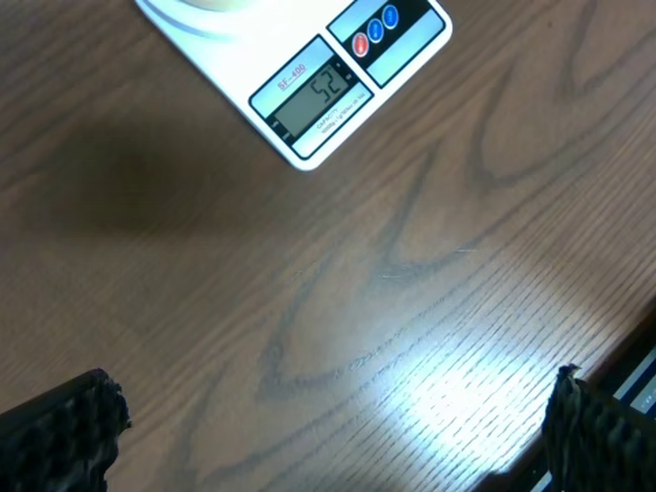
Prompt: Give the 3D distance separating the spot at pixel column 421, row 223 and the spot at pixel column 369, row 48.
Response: 13 cm

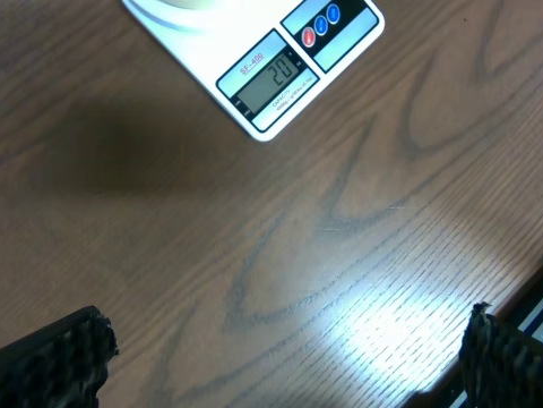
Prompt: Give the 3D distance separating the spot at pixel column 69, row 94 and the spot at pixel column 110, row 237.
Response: 12 cm

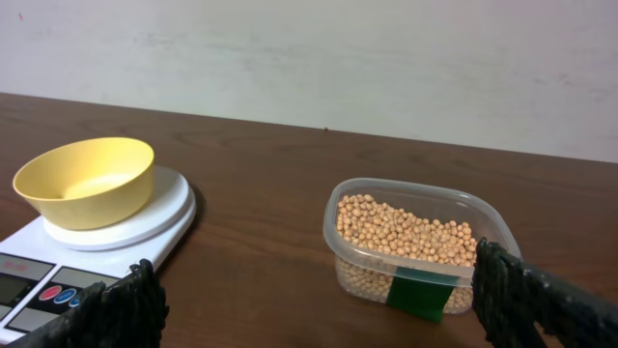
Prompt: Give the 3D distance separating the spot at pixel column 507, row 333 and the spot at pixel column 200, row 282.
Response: 27 cm

